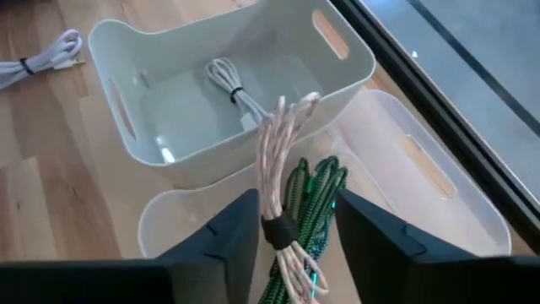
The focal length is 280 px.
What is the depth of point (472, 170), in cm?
27.0
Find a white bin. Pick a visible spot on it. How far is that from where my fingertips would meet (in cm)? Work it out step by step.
Where the fingertips would meet: at (301, 200), depth ≈ 10.9 cm
White bin: at (297, 57), depth ≈ 31.0 cm
Forward = object depth - fingertip depth = 31.0 - 10.9 = 20.1 cm
Right of the fingertips ≈ 1.5 cm
Down from the fingertips ≈ -12.6 cm
Distance = √(forward² + right² + down²) = √(20.1² + 1.5² + (-12.6)²) = 23.8 cm
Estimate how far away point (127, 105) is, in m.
0.22
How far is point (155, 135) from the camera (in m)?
0.26
